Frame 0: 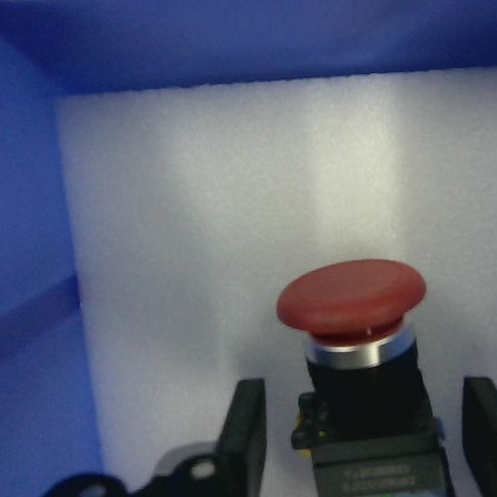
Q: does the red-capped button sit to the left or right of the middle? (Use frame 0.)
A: right
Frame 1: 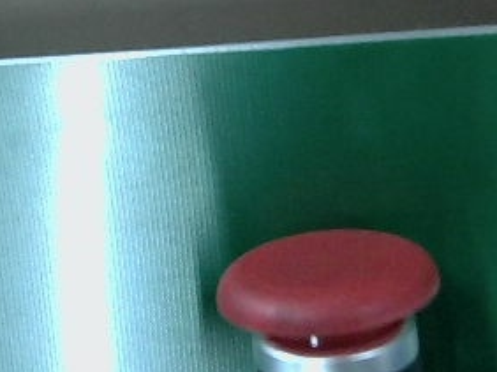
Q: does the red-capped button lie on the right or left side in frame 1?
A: right
